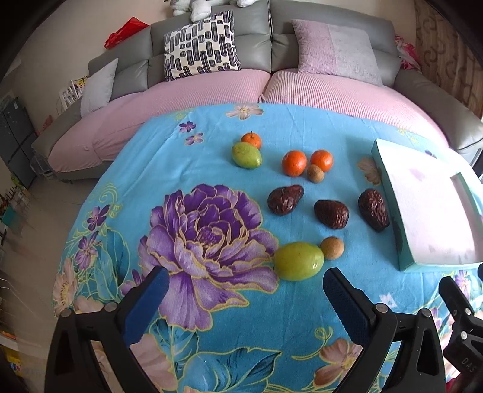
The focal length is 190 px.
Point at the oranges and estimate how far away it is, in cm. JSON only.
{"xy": [294, 163], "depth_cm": 25.0}
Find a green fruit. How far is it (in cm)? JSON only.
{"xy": [299, 261], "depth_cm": 16.5}
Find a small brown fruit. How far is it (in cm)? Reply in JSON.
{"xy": [331, 248], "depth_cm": 18.0}
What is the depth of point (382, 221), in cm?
18.8
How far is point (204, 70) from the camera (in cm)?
66.8
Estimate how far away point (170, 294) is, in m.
0.18
